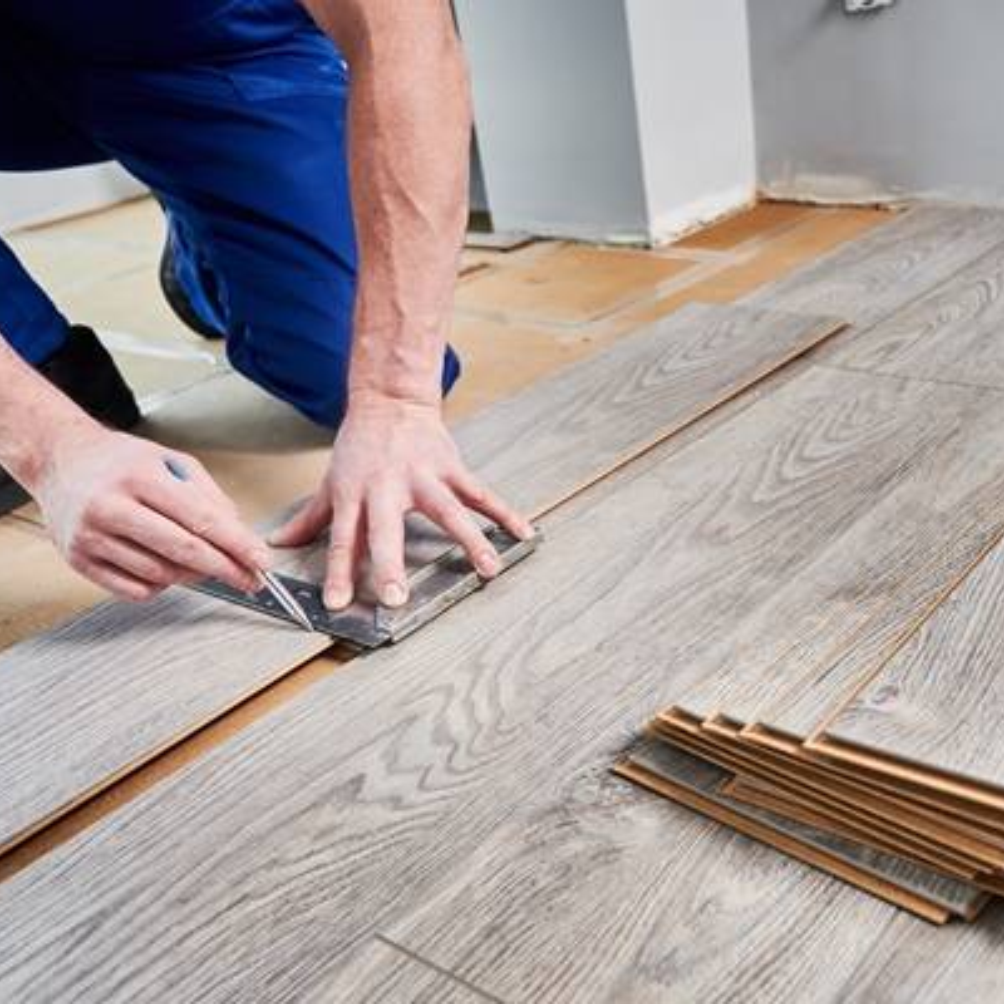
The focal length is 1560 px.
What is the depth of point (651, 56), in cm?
226.9
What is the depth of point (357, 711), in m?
1.141
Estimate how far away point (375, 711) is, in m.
1.139
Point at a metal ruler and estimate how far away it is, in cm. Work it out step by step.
Pixel: (377, 618)
Edges: (192, 588), (540, 538)
Size in the image = √((540 − 192)² + (588 − 538)²) = 352 px
Real size ≈ 28.1 cm
Distance from the camera = focal length × real size ÷ size in the image = 1560 × 28.1 ÷ 352 = 124.5 cm
